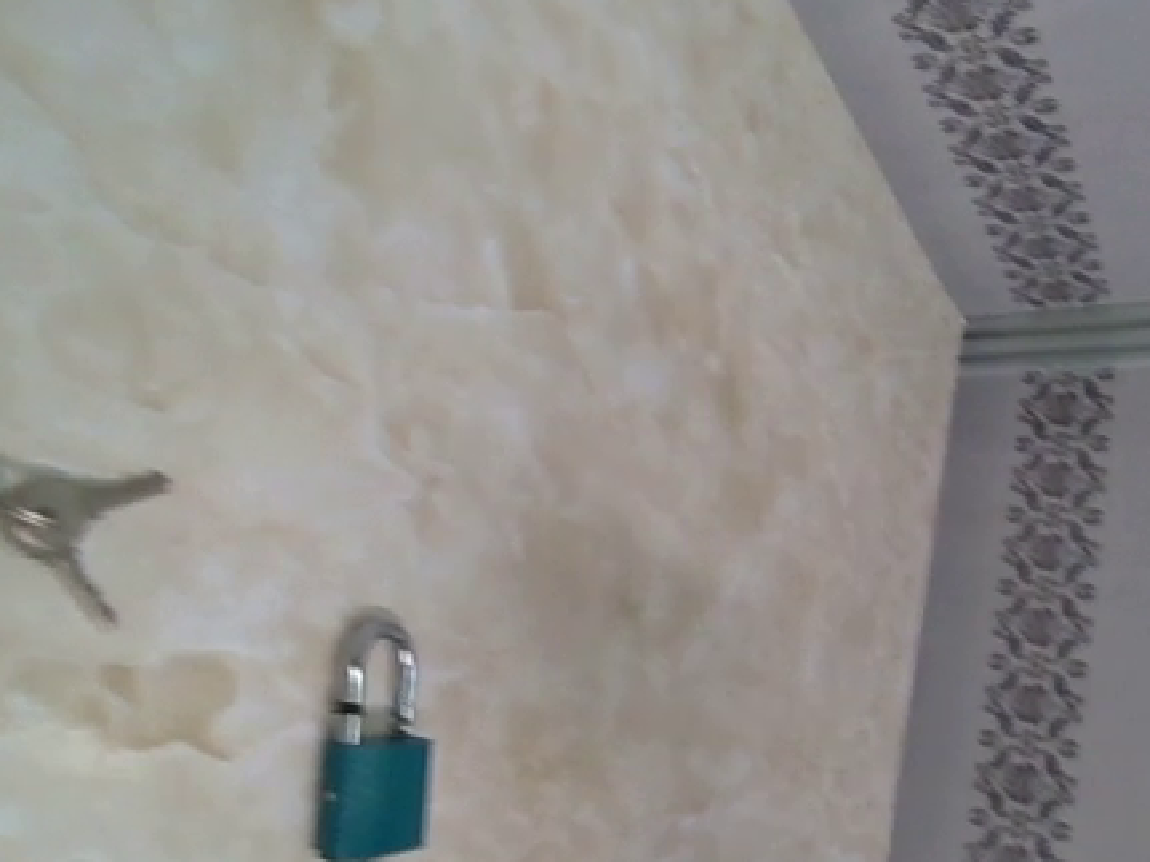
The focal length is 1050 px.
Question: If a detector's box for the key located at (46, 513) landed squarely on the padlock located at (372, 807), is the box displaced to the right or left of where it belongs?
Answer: right

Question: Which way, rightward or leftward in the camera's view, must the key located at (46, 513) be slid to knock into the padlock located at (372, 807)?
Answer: rightward

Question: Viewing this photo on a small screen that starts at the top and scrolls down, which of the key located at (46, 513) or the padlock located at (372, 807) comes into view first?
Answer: the key

